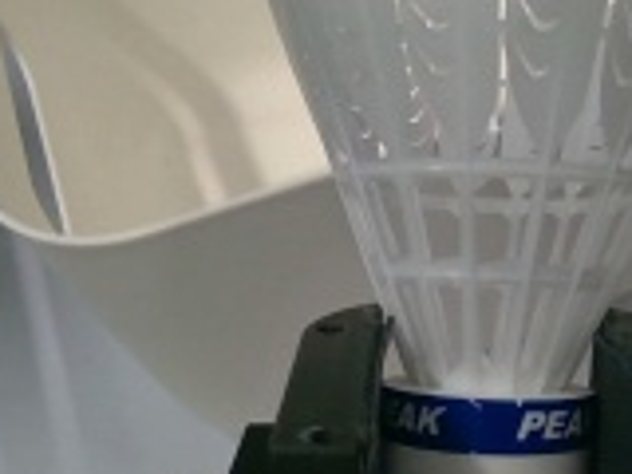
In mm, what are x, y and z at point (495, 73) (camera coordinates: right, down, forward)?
(16, -15, 78)

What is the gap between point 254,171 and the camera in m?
0.371

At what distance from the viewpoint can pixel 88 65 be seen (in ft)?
1.126

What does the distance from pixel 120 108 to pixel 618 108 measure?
30.6 centimetres

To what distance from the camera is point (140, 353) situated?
24.1 cm

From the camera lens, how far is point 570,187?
8.2 cm

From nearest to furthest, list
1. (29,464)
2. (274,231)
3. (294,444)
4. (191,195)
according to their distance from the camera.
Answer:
1. (294,444)
2. (274,231)
3. (29,464)
4. (191,195)

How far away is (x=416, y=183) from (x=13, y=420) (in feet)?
0.934

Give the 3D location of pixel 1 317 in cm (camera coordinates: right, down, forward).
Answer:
(-12.5, 3.3, 35.6)

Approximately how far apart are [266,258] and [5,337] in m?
0.187

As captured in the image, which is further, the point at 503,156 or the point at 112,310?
the point at 112,310

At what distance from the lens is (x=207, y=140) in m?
0.382

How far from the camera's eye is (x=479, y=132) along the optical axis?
0.264 feet

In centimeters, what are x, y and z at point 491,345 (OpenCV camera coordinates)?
(1.9, 1.2, 9.0)

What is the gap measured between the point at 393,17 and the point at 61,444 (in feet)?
0.916

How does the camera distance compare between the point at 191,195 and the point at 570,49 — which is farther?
the point at 191,195

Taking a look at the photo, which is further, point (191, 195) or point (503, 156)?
point (191, 195)

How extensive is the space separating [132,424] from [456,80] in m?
0.268

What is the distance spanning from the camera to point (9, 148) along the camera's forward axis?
0.772 feet

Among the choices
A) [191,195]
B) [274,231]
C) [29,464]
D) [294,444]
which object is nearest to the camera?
[294,444]

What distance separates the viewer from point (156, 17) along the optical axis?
1.183 ft

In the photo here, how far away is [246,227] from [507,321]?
108mm

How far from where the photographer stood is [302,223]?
0.196 metres
